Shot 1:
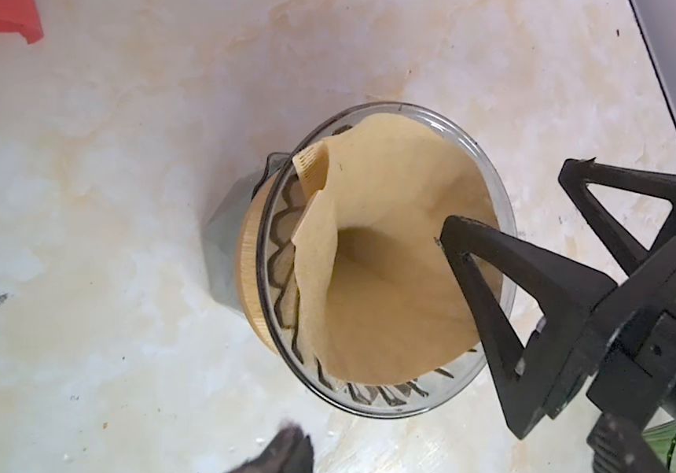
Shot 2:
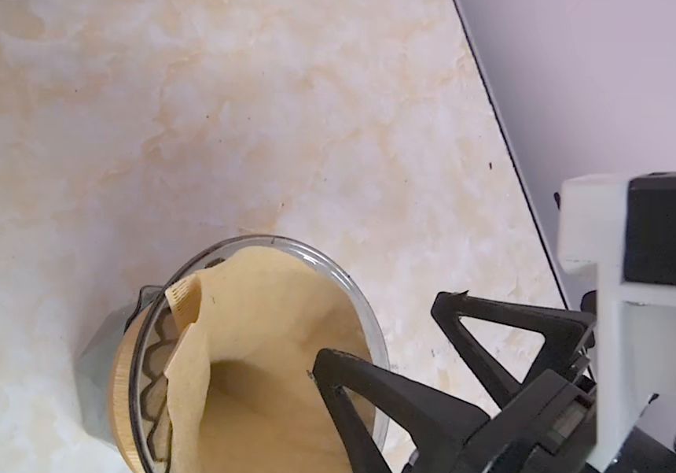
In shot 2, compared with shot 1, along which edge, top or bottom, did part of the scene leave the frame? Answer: Bottom
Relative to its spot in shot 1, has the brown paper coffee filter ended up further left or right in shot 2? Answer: Left
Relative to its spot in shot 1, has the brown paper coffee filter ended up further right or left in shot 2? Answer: Left
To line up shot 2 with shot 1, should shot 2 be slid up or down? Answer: Up
